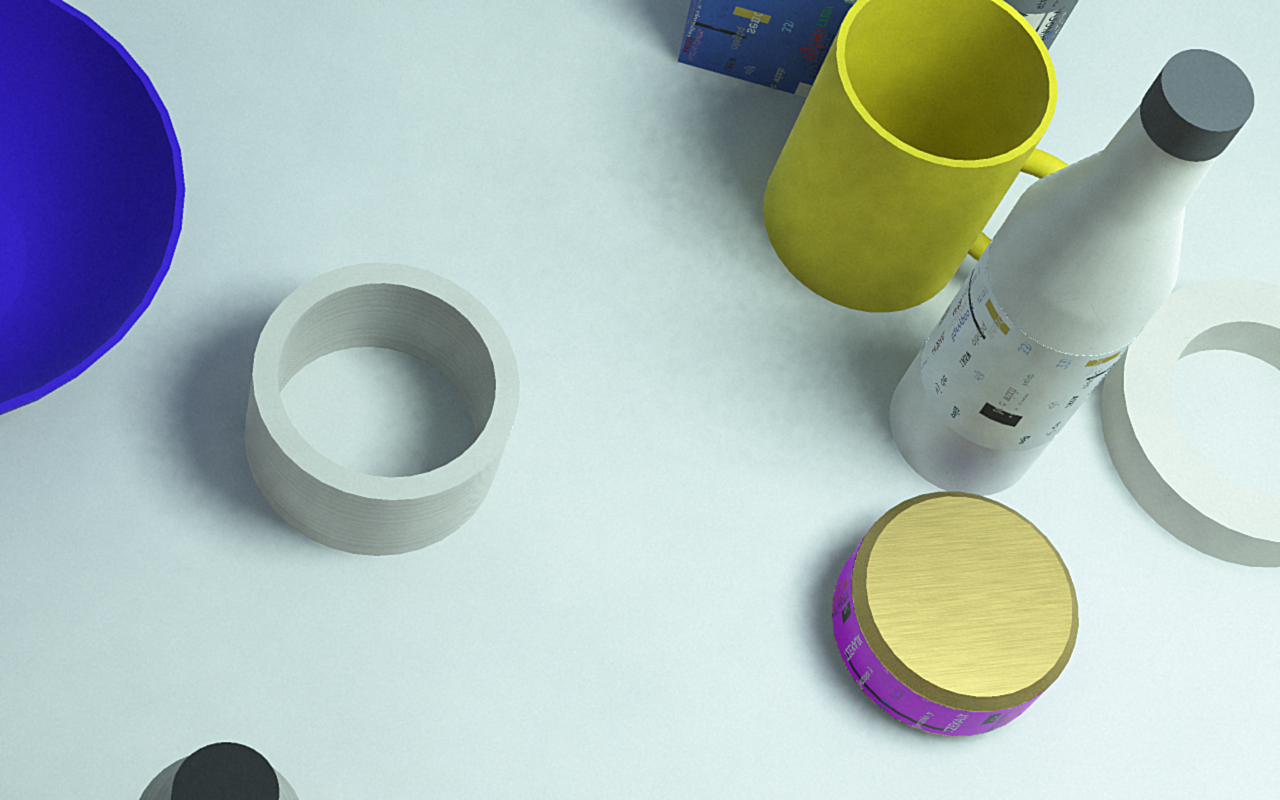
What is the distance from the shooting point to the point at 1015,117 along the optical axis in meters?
0.904

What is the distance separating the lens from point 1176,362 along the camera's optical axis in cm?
92.8

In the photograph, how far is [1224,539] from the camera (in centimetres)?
90.6

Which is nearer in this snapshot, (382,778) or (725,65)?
(382,778)

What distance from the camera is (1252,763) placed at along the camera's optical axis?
88.3 centimetres

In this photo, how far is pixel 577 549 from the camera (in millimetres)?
866

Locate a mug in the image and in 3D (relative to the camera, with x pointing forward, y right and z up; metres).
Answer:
(888, 193), at (0.868, 0.090, 0.075)

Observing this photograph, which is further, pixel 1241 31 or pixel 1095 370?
pixel 1241 31

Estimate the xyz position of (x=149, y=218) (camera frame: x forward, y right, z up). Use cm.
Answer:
(85.0, -17.5, 6.5)

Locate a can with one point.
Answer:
(954, 613)

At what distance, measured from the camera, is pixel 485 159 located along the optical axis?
93.4cm

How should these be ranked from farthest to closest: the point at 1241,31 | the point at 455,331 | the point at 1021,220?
the point at 1241,31
the point at 455,331
the point at 1021,220

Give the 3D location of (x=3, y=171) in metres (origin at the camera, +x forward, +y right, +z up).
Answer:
(0.882, -0.236, 0.085)

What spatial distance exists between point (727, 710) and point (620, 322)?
159mm

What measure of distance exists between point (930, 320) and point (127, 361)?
12.26 inches

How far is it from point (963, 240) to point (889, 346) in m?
0.055

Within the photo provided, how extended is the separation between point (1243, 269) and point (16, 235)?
491 mm

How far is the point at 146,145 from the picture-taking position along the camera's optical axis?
0.857m

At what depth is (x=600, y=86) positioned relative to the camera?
961 millimetres
